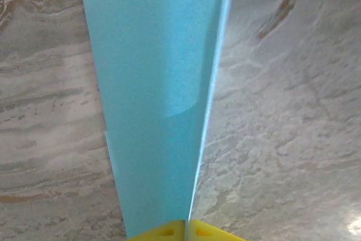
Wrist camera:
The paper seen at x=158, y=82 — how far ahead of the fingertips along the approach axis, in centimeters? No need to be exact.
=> 4
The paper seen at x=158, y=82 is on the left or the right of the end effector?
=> left
